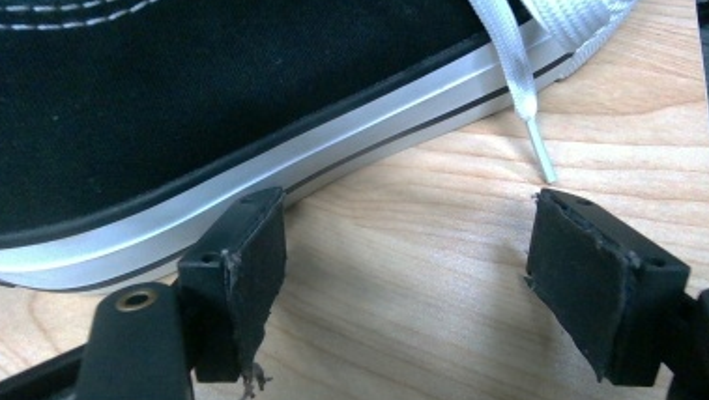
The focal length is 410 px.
The spot at (x=42, y=251) is how far from the camera?
Answer: around 83 millimeters
Give the depth of the spot at (x=219, y=128) relative to the camera.
Answer: around 84 millimeters
distance camera the spot at (x=640, y=255)
Answer: around 62 millimeters
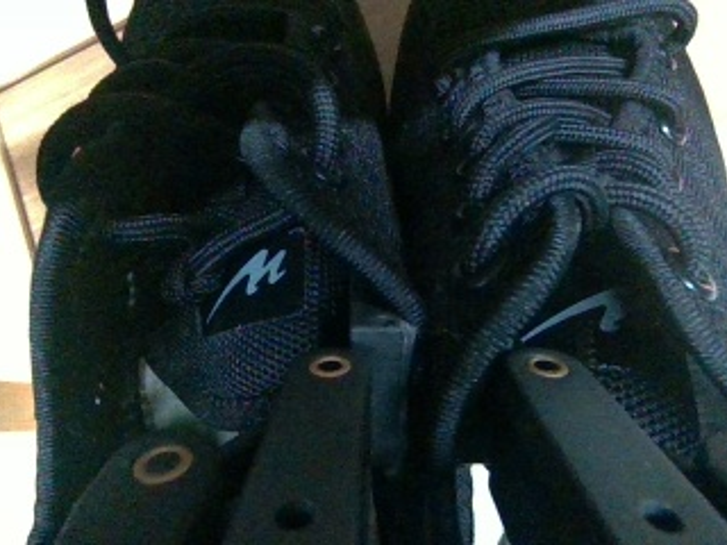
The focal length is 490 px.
The spot at (x=575, y=175) is how far from the camera?
Answer: around 83 millimeters
Give the depth of the spot at (x=187, y=244) relative to the camera.
Answer: around 95 millimeters
distance camera the spot at (x=546, y=23)
Answer: around 103 millimeters
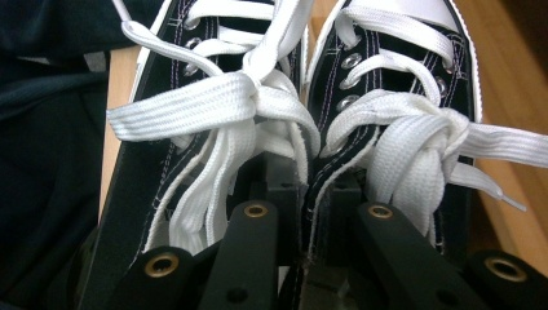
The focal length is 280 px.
The spot at (x=394, y=26) is how far from the camera?
Answer: around 140 millimeters
Give the depth of the spot at (x=107, y=62) relative to the camera.
Answer: around 406 millimeters
distance camera the spot at (x=381, y=252)
Answer: around 60 millimeters
